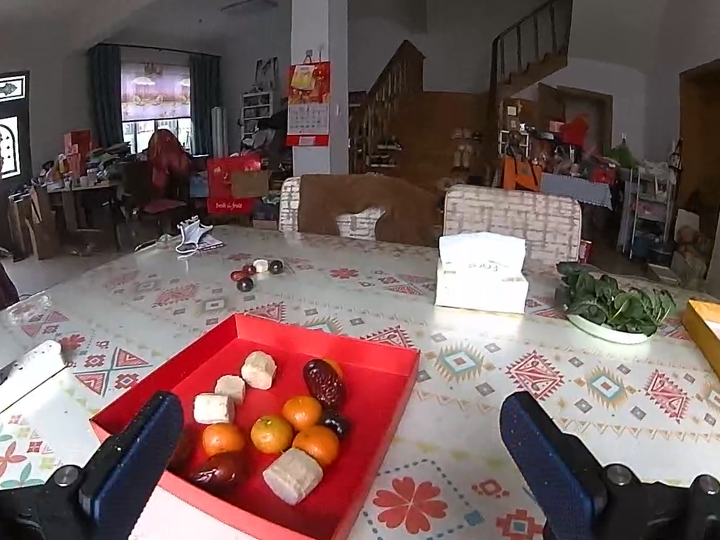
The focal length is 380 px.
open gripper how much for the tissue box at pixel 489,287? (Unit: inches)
2.8 inches.
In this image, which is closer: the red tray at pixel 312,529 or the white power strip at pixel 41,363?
The red tray.
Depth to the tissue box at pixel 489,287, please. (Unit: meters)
0.510 meters.
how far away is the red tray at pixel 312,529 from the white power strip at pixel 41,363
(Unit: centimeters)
37.7 centimeters.
